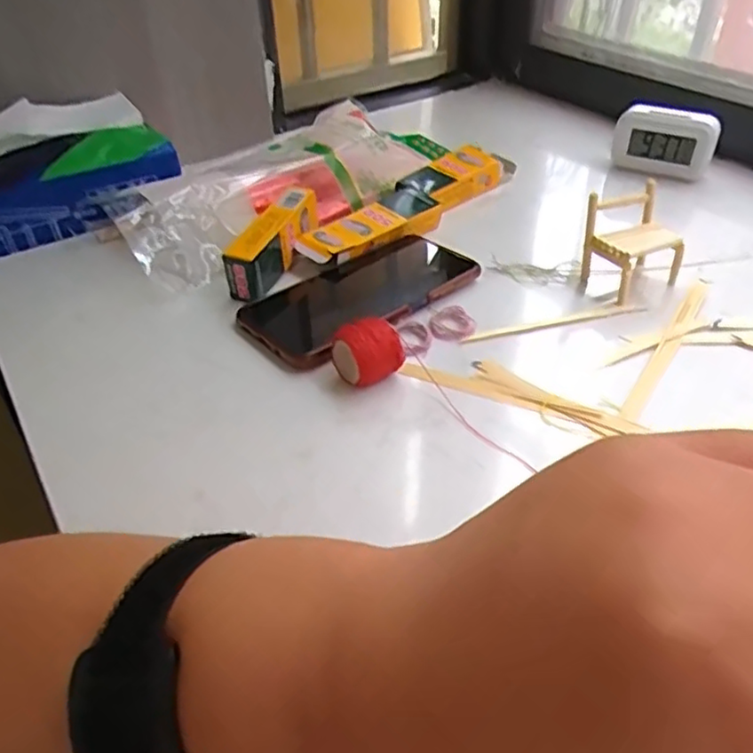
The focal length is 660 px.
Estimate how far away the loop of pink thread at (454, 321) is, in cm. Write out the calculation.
Edges: (427, 325), (475, 325)
Actual span ≈ 3.1 cm
Span in the image = 475 - 427 = 48 px
Distance = focal length · actual span / span in the image = 660 · 3.1 / 48 = 42.6 cm
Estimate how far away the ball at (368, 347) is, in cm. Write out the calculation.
Edges: (331, 352), (405, 352)
Actual span ≈ 4.3 cm
Span in the image = 405 - 331 = 74 px
Distance = focal length · actual span / span in the image = 660 · 4.3 / 74 = 38.4 cm
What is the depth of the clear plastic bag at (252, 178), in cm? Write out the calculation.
Edges: (135, 257), (431, 140)
Actual span ≈ 26.9 cm
Span in the image = √((431 - 135)² + (257 - 140)²) = 318 px
Distance = focal length · actual span / span in the image = 660 · 26.9 / 318 = 55.8 cm
